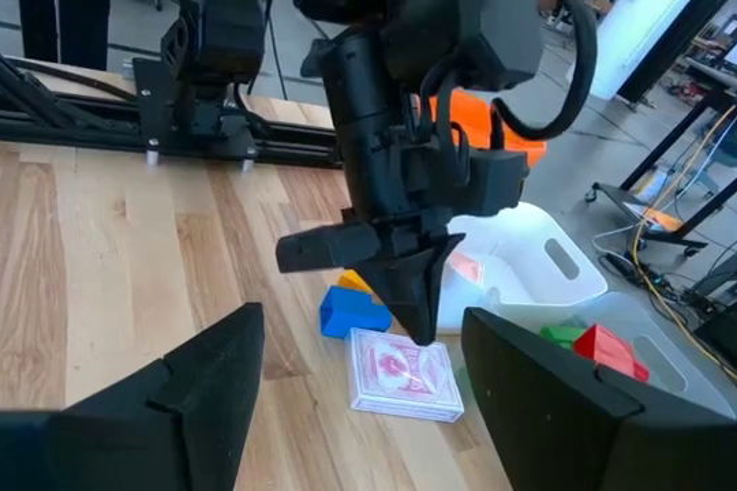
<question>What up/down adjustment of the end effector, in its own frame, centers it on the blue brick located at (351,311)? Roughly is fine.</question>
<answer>Shift 13 centimeters down.</answer>
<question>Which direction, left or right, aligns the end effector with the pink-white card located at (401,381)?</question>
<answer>Going by the photo, right.</answer>
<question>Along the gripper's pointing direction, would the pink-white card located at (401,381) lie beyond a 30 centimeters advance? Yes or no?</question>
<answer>No.</answer>
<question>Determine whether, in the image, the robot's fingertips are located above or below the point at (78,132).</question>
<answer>The robot's fingertips appear below the point at (78,132) in the image.</answer>
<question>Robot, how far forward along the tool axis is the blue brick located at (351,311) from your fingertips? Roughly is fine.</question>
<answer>Approx. 24 centimeters.</answer>
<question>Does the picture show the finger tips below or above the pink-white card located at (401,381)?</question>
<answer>In the picture, the finger tips are above the pink-white card located at (401,381).</answer>
